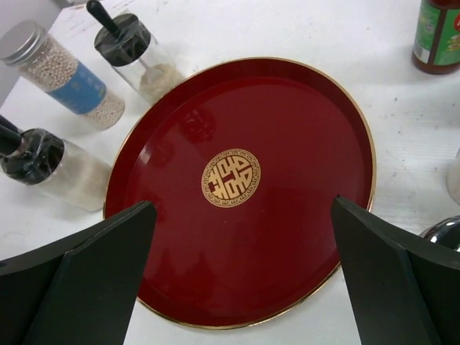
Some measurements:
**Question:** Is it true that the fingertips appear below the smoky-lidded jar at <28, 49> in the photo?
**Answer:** Yes

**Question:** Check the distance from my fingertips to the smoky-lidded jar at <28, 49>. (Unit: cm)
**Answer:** 33.9 centimetres

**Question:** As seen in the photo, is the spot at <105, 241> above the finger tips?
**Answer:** No

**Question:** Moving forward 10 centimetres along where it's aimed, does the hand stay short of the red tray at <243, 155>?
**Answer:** Yes

